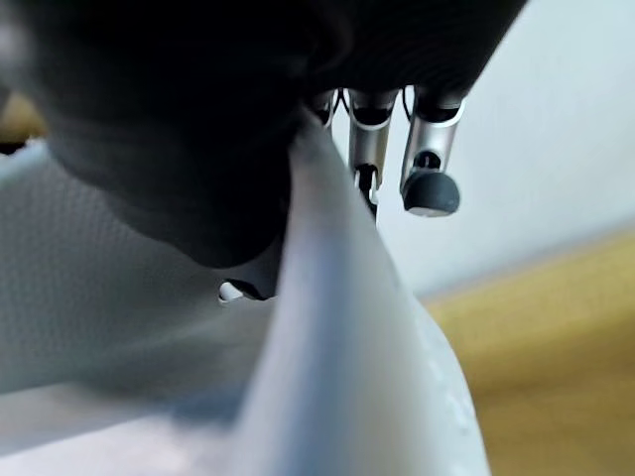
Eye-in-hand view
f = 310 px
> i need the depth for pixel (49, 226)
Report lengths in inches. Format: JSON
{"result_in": 2.6}
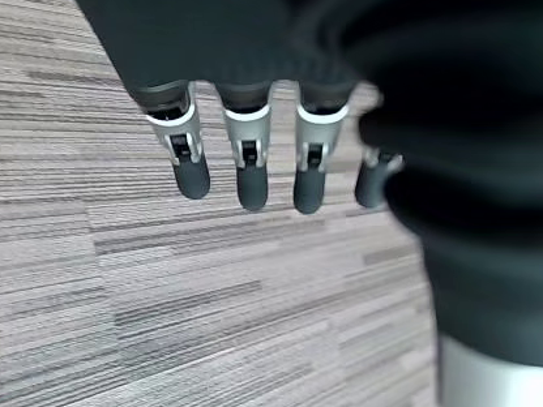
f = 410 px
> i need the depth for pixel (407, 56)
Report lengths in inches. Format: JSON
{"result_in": 2.0}
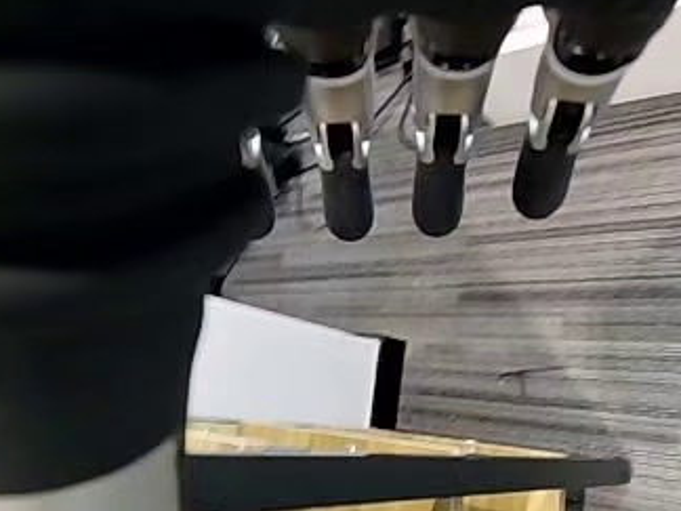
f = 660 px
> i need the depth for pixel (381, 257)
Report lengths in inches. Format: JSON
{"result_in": 31.7}
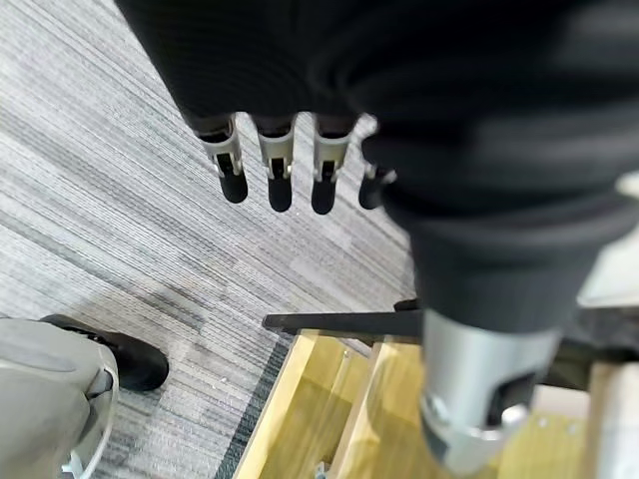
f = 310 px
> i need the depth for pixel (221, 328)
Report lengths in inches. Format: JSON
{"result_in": 19.9}
